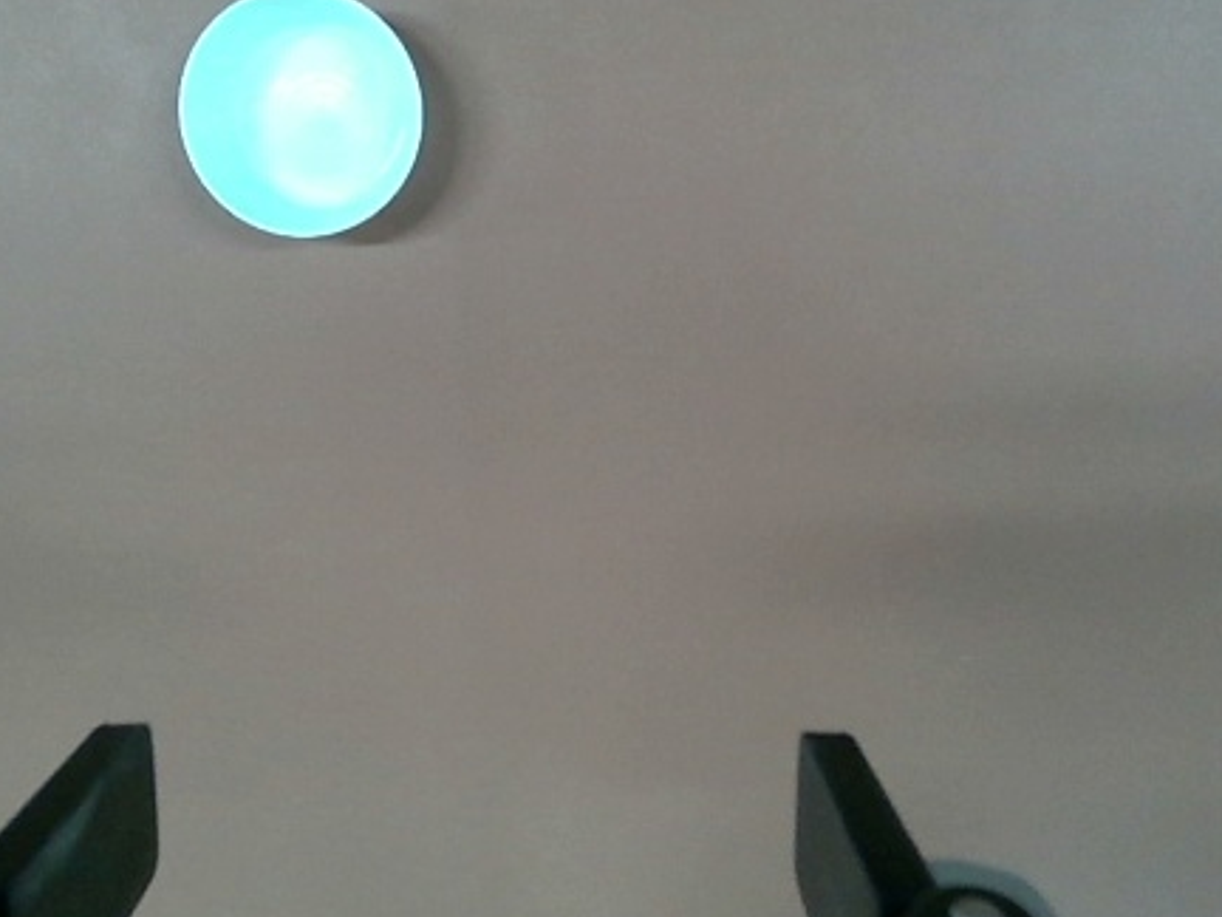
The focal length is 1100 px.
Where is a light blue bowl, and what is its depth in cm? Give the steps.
Location: (304, 111)
Endpoints: (179, 111), (420, 111)
Apparent size = 420 - 179 = 241 px
Physical size ≈ 11.8 cm
Depth = focal length · physical size / apparent size = 1100 · 11.8 / 241 = 53.9 cm
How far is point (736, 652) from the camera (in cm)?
61.4
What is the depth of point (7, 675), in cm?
63.7
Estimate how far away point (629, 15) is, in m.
0.558
